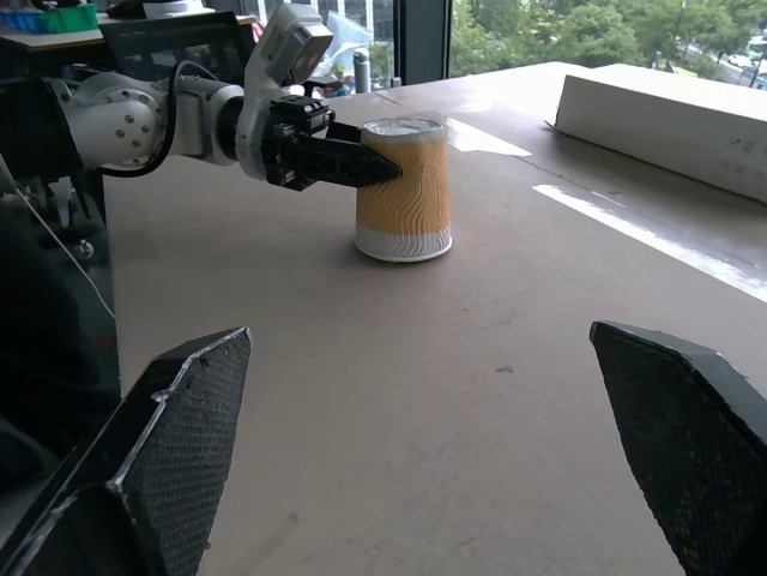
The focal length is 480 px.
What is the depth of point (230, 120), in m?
0.337
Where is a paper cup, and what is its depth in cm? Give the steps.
Position in the image: (403, 213)
Endpoints: (403, 118), (403, 261)
Span in the image = 261 - 118 = 143 px
Physical span ~ 9.7 cm
Depth = focal length * physical span / span in the image = 480 * 9.7 / 143 = 32.6 cm
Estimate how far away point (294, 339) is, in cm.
27.5
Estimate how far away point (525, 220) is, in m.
0.369
